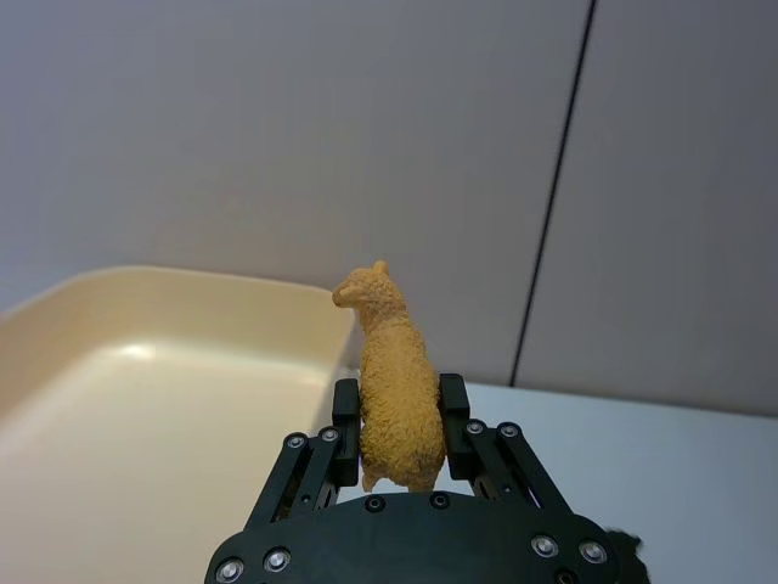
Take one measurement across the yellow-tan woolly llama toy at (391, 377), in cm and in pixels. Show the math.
True size ≈ 2.6 cm
Endpoints: (360, 383), (434, 371)
Apparent size = √((434 - 360)² + (383 - 371)²) = 75 px
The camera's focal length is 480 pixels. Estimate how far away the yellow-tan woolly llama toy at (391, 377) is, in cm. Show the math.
Depth = focal length × true size / apparent size = 480 × 2.6 / 75 = 16.6 cm
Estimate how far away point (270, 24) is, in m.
0.313
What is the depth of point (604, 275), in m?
0.368
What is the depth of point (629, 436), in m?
0.384
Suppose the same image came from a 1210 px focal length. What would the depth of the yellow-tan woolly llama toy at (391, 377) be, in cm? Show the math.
Depth = focal length × true size / apparent size = 1210 × 2.6 / 75 = 41.9 cm
